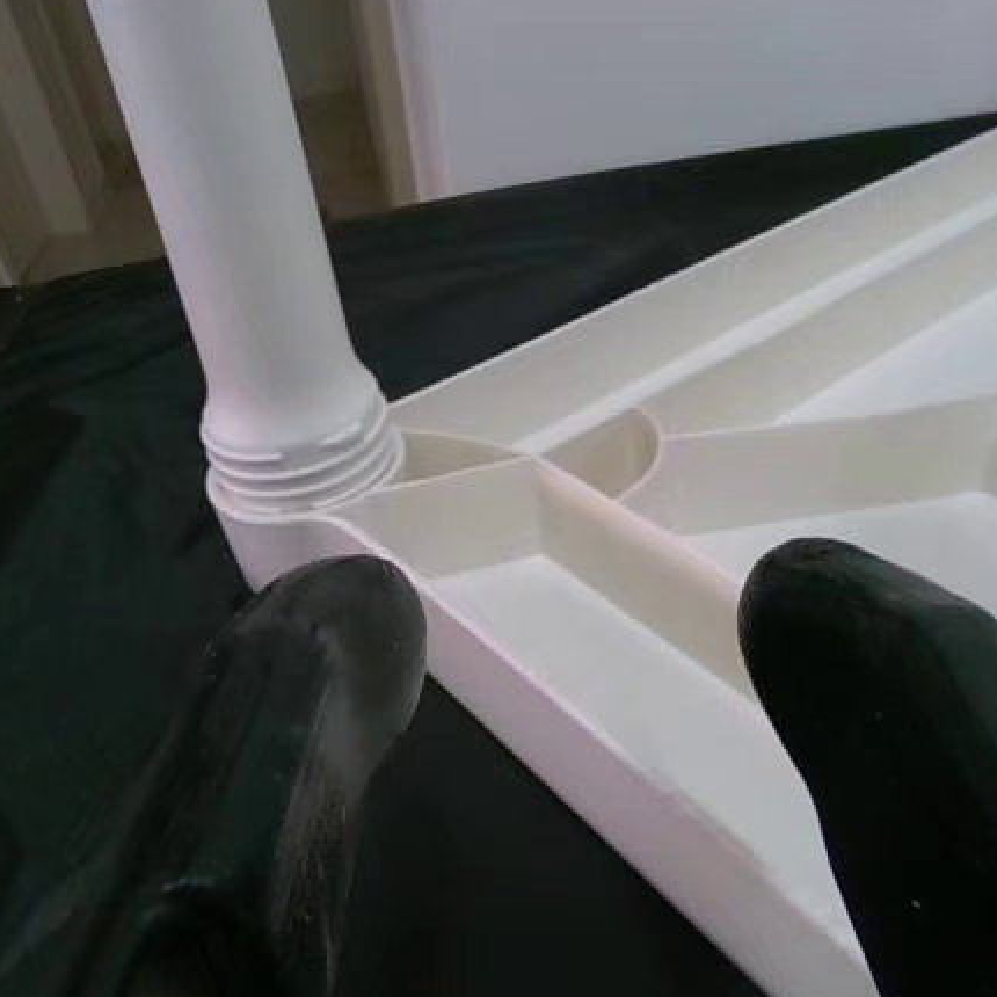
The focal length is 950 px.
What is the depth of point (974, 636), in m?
0.073
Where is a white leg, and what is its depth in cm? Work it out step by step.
Pixel: (300, 439)
Endpoints: (168, 248), (316, 209)
Span in pixels = √((316 − 168)² + (248 − 209)²) = 153 px
True span ≈ 3.2 cm
Depth = focal length × true span / span in pixels = 950 × 3.2 / 153 = 19.9 cm
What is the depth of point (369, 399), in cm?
22.9
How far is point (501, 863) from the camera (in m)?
0.177
